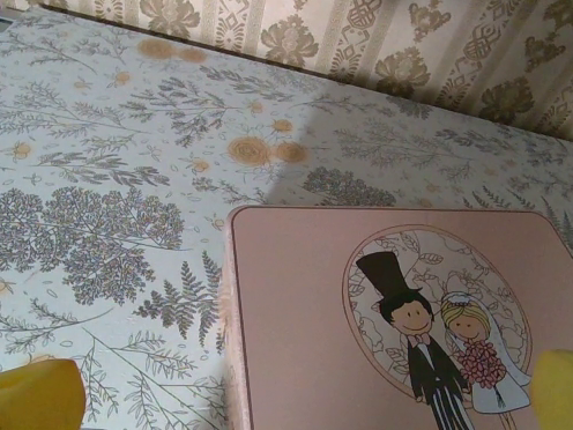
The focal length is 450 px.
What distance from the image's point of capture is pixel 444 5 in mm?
481

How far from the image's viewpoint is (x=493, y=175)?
19.50 inches

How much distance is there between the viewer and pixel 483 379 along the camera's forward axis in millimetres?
239

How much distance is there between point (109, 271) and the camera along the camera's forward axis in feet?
1.073

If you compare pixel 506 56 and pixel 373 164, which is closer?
pixel 373 164

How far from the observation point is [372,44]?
0.523 m

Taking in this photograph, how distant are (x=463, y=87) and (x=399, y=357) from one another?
0.425 m

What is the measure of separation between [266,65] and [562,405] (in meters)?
0.504

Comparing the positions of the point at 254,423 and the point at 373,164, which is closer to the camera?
the point at 254,423

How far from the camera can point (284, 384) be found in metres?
0.215

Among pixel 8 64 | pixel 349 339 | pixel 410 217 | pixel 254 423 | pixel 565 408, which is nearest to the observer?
pixel 565 408

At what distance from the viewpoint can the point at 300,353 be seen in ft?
0.745

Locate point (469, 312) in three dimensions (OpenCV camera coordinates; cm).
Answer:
(10.9, 5.8, 26.4)

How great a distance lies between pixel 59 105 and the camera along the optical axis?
42.1 cm

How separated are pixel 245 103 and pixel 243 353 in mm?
320

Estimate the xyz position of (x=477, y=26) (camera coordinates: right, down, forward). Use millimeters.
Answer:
(214, -211, 494)

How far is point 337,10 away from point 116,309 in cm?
38.8

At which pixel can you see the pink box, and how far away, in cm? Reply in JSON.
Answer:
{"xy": [306, 328], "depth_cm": 23.6}
